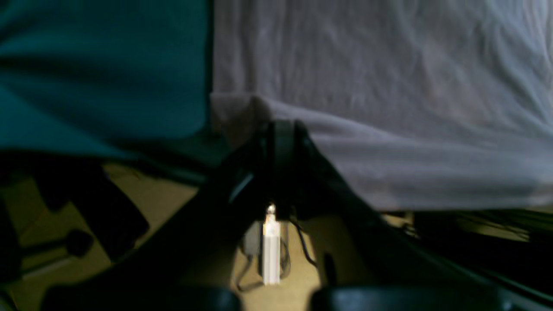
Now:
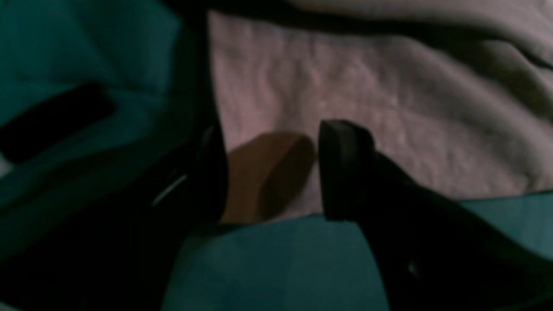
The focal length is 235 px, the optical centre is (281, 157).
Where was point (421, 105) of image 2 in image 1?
out of view
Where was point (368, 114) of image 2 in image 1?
out of view
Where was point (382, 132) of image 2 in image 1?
out of view
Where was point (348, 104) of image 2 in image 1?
out of view
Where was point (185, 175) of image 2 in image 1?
on the gripper
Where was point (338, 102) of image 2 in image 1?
out of view
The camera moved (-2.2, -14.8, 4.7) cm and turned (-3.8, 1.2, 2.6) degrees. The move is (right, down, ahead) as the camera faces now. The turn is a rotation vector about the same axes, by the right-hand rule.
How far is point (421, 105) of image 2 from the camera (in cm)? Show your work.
Match in image 1: out of view, so can't triangulate
Depth by eye ≈ 12.7 cm
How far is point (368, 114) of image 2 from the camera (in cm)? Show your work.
Match in image 1: out of view, so can't triangulate
Depth by eye ≈ 12.0 cm
